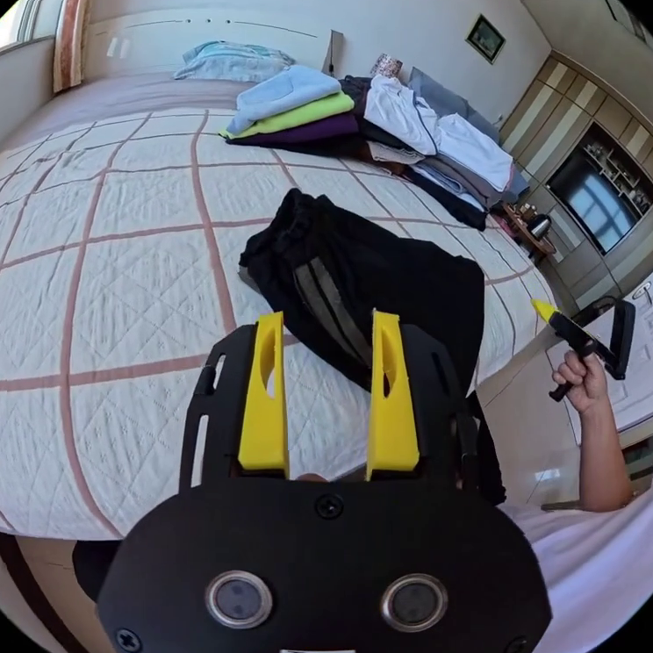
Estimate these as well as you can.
Can you tell how far pixel 247,125 is from the camera? Round it. Tell me briefly.
Answer: Looks like 20 inches.
Pick the nearer of pixel 142,224 and pixel 261,214. Tell me briefly.
Answer: Pixel 142,224, I think.
From pixel 378,156, how far is pixel 142,224? Round it. Tell me briefly.
Answer: About 29 inches apart.
Depth of pixel 378,156 from the viewer? Round it. Answer in a sentence.
Answer: The camera is 28 inches from pixel 378,156.
Which is closer to where the photo was taken from, pixel 458,517 or pixel 353,449? Tell me briefly.
Answer: pixel 458,517
Estimate the real-world distance between pixel 247,125 and pixel 458,517. Round it. Answer in a sentence.
Answer: That's roughly 32 inches.
What's the camera's distance to pixel 501,247? Round it. Tell me briefly.
Answer: Roughly 31 inches from the viewpoint.
What is the distance between pixel 261,214 and pixel 501,247, measured point to point? Round it. Answer in a sentence.
Answer: They're about 36 inches apart.
